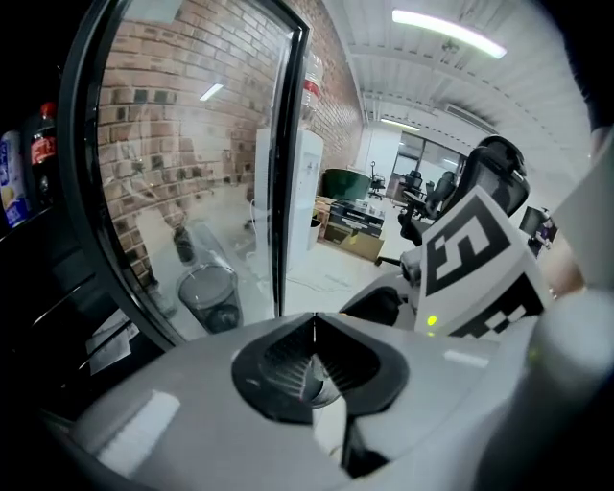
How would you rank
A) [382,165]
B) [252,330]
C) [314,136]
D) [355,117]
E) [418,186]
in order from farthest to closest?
[382,165] → [418,186] → [355,117] → [314,136] → [252,330]

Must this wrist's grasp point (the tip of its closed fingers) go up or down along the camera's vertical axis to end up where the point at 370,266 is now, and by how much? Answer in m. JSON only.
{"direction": "down", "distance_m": 0.121}

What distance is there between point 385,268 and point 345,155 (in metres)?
2.58

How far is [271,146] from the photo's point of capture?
0.904 ft

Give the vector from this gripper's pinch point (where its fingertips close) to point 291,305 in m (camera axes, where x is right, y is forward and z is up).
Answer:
(-0.107, 0.631, -0.270)

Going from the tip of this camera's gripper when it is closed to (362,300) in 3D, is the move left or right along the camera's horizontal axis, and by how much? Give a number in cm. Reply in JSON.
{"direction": "right", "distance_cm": 5.8}

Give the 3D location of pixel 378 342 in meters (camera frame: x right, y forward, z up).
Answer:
(0.035, 0.062, -0.050)

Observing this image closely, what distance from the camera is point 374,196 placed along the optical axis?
4090 millimetres

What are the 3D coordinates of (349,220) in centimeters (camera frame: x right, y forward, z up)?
(33.2, 117.4, 20.9)

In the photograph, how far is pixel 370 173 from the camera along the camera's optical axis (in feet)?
12.81

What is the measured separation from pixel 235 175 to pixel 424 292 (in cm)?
31.7

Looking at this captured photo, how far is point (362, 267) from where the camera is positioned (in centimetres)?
112.3

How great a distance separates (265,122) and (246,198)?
0.17 m

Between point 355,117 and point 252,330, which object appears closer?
point 252,330

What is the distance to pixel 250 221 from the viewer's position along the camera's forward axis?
326mm

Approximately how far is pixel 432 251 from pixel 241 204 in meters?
0.32

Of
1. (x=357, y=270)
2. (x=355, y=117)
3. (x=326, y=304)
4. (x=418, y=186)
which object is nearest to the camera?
(x=326, y=304)

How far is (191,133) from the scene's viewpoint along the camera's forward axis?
14.4cm

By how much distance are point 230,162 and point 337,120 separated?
223.4 cm

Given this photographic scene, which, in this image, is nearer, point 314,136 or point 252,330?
point 252,330

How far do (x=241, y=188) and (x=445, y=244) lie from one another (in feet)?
1.05

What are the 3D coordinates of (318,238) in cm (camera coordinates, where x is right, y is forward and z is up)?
(8.5, 132.2, 6.3)

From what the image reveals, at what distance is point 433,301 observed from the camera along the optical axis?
62 millimetres

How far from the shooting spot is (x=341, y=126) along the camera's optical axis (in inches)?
74.04

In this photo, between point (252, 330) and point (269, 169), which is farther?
point (269, 169)

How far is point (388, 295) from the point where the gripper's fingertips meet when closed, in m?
0.09

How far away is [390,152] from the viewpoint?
11.719 feet
